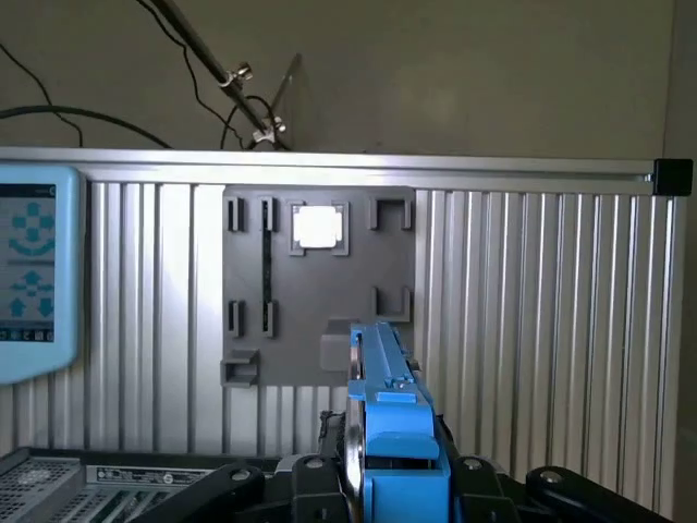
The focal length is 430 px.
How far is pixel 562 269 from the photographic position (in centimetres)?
46.5

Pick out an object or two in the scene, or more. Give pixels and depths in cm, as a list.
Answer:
- disk [392,426]: 10.0 cm
- grey holder plate [317,295]: 46.4 cm

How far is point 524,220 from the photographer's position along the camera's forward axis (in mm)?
468

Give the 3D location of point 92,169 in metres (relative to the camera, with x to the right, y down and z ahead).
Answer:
(-0.282, -0.107, 0.469)

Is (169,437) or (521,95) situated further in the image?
(521,95)

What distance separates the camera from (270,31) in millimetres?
1302

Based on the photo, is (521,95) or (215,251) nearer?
(215,251)

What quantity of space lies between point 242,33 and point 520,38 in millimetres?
853

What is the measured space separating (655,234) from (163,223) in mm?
538

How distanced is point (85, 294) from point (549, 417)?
538 millimetres

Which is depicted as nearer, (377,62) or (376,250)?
(376,250)

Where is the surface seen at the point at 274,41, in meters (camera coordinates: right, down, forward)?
(-0.222, -0.687, 1.301)

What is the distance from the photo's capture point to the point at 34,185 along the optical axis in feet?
1.44

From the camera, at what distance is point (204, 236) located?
471 millimetres

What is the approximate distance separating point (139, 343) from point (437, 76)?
1.18 m

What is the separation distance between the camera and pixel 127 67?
1317mm

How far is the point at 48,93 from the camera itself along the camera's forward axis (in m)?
1.32

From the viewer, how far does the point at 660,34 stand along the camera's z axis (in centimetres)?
129.5
